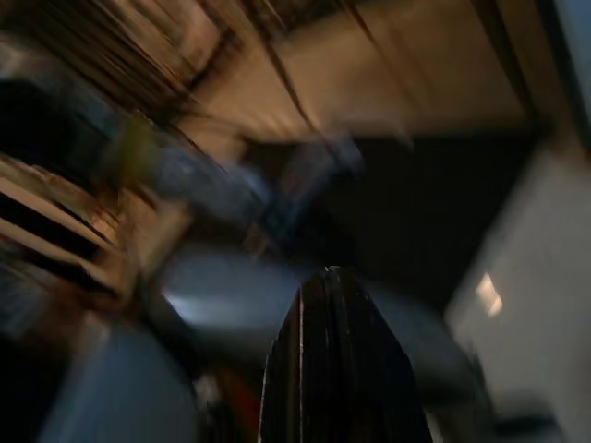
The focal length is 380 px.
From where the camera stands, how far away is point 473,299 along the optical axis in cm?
84.6

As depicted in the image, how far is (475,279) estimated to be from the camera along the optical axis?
2.805 ft

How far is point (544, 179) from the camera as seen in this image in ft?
2.94

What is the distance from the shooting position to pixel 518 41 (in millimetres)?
794

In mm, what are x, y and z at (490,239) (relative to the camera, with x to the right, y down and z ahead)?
(458, 59, 867)

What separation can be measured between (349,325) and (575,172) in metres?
1.01

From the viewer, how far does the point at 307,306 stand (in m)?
0.09

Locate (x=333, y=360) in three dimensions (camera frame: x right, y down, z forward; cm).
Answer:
(0.8, 2.9, 7.3)

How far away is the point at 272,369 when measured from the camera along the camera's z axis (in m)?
0.08

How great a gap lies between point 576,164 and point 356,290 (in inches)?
37.84

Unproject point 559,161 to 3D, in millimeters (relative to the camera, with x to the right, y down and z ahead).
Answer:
(627, -123, 880)

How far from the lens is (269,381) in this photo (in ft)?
0.24

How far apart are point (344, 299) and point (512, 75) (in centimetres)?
93.8

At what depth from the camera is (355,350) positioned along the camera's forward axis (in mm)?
74

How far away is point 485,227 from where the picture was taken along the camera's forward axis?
2.908 feet
